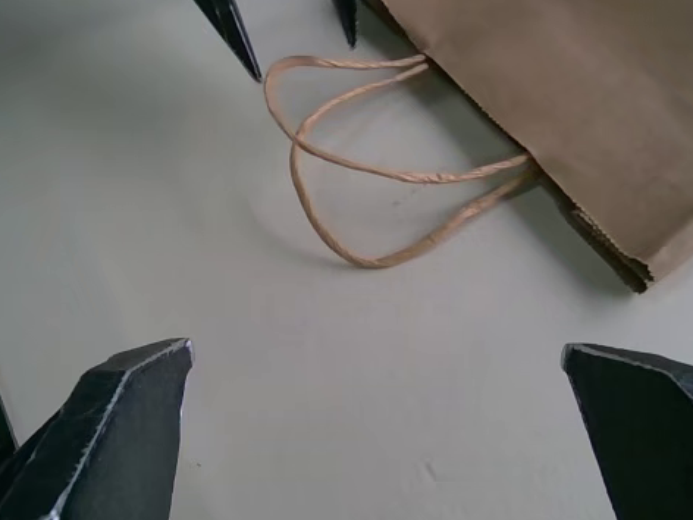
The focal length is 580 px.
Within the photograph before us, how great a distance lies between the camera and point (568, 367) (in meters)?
0.104

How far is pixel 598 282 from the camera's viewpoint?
0.690 ft

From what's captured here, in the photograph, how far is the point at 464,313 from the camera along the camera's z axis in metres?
0.204

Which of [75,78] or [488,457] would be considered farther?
[75,78]

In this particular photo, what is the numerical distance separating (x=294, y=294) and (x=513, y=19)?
163mm

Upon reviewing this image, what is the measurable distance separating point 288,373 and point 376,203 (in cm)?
7.5

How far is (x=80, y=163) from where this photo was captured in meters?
0.237

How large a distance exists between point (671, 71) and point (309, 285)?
0.172 meters

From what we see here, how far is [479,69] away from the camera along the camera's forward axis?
0.254 metres

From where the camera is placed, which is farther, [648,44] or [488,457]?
[648,44]

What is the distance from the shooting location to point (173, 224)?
223 mm

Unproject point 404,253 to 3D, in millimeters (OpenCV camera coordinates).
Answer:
(21, -2, 215)

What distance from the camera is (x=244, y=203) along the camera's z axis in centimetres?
22.6

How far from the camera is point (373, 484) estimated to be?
0.175 metres

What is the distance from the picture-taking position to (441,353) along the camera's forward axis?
0.645 ft

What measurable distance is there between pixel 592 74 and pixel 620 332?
11.3 cm

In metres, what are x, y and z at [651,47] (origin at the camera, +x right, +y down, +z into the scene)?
(0.127, -0.089, 0.249)

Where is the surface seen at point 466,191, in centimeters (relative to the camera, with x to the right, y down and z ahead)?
(4.7, -2.6, 23.0)

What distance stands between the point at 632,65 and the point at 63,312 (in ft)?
0.806

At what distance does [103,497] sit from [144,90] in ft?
0.734
